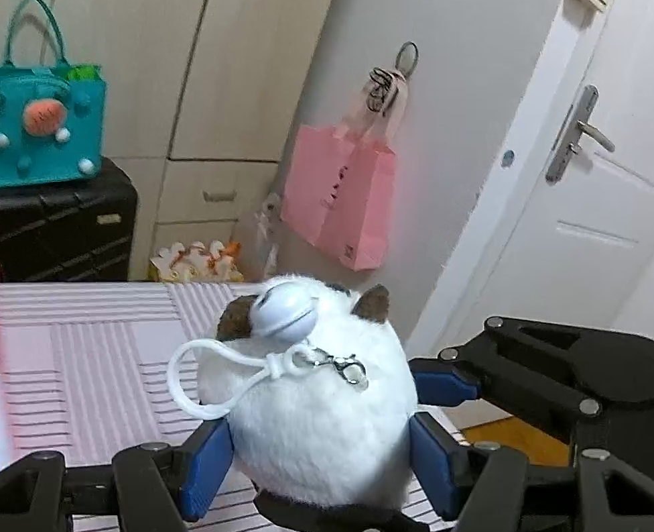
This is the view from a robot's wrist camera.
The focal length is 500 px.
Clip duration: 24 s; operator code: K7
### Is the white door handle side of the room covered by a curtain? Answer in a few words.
No, there's no curtain there.

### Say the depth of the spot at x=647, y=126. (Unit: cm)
Roughly 104.2 cm.

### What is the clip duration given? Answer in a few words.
24 s

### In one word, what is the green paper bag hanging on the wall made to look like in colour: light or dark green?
Pink

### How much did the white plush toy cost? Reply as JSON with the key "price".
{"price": "can't tell from the photo"}

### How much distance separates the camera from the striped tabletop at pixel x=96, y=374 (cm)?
Roughly 37.1 cm.

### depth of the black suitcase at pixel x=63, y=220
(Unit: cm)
Roughly 88.0 cm.

